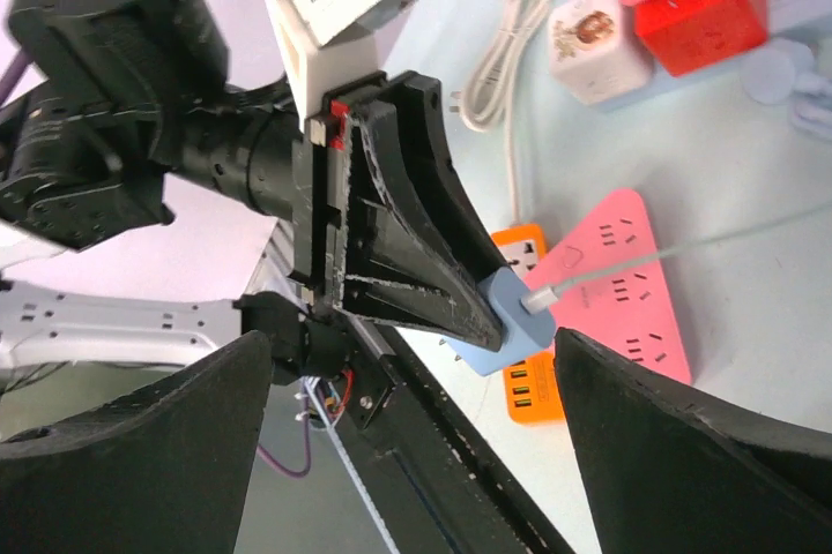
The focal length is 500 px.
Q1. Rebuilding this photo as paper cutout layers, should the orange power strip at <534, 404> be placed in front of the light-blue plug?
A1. no

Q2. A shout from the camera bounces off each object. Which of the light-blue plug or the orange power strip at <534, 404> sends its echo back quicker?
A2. the light-blue plug

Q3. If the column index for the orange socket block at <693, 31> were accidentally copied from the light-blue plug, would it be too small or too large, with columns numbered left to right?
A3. too small

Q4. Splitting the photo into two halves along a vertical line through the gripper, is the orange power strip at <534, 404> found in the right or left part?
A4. right

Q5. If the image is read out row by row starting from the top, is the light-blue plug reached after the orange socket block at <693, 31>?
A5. yes

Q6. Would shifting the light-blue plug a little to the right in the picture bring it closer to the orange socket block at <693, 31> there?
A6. yes

